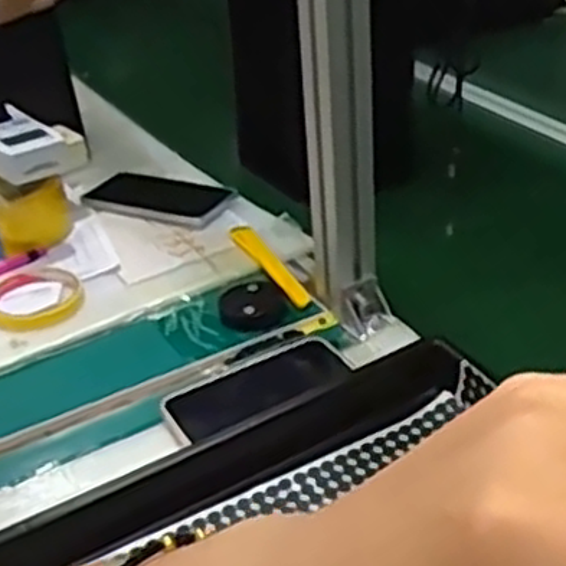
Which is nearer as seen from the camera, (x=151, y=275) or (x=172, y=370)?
(x=172, y=370)

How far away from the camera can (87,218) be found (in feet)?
3.387

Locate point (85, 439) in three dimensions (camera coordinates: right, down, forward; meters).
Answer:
(-0.150, 0.120, 0.715)

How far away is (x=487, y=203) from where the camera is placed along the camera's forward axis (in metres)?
1.020

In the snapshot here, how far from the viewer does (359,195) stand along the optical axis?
803mm

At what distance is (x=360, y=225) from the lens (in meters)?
0.820

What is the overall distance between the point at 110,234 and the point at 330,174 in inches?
10.96

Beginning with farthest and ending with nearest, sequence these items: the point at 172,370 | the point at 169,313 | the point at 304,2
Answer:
the point at 169,313, the point at 172,370, the point at 304,2

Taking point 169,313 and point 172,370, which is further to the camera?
point 169,313

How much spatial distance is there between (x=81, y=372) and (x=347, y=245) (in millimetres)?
255

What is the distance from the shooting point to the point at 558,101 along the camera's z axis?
5.231 ft

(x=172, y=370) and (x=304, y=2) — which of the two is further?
(x=172, y=370)

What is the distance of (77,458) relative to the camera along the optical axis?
0.705m

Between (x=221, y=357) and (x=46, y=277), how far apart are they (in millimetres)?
216

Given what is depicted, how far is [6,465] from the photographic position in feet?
2.290

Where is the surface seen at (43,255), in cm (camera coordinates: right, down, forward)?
(-23.8, -2.6, 95.6)

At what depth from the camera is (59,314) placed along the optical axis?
0.856 m

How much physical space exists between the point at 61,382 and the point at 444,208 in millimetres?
467

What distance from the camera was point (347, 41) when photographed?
73.0 centimetres

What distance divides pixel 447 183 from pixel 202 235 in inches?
10.91

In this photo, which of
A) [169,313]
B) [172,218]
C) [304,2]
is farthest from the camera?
[172,218]

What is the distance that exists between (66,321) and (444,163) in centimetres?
44.1

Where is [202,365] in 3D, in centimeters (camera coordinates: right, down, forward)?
(-6.8, 7.0, 79.0)
